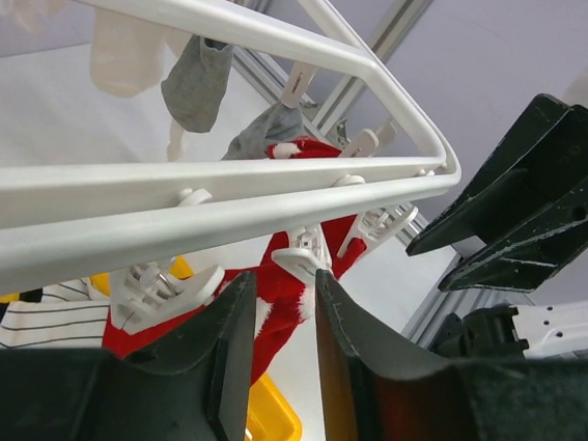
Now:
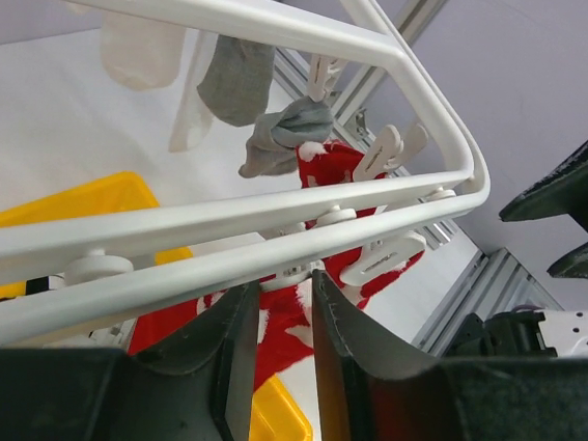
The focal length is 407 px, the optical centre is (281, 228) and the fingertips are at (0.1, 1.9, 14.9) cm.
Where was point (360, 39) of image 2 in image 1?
[333, 49]
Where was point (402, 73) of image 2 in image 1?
[375, 80]
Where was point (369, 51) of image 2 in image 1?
[343, 60]
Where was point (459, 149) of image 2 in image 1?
[432, 141]
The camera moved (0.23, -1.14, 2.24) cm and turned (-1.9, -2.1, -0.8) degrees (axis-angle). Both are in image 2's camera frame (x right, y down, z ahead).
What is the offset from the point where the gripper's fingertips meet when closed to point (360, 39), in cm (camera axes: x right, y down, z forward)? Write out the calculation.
Match in image 1: (333, 49)
Lens distortion: small
With the camera's turn undone = (333, 49) rotated by (1.9, 2.1, 0.8) degrees = (352, 32)
Disparity in x = 352 - 360 = -8 px, too small to triangulate
Depth by eye ≈ 18.8 cm
Right of the camera = (x - centre x) · depth / focal length = (360 - 281) · 18.8 / 407 = 3.6 cm
Down from the camera = (y - centre y) · depth / focal length = (39 - 228) · 18.8 / 407 = -8.7 cm
From the fingertips = (right, down, depth) - fingertips = (3.6, -8.7, 18.8) - (0.1, 1.9, 14.9) = (3.5, -10.6, 3.9) cm
Would closing now pinch that exact spot? no
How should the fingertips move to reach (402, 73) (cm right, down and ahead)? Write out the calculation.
Match in image 1: (375, 80)
Lens distortion: small
With the camera's turn undone = (375, 80) rotated by (1.9, 2.1, 0.8) degrees = (394, 65)
Disparity in x = 394 - 402 = -8 px, too small to triangulate
Depth by eye ≈ 21.3 cm
Right of the camera = (x - centre x) · depth / focal length = (402 - 281) · 21.3 / 407 = 6.3 cm
Down from the camera = (y - centre y) · depth / focal length = (73 - 228) · 21.3 / 407 = -8.1 cm
From the fingertips = (right, down, depth) - fingertips = (6.3, -8.1, 21.3) - (0.1, 1.9, 14.9) = (6.2, -10.0, 6.4) cm
Would closing now pinch that exact spot? no
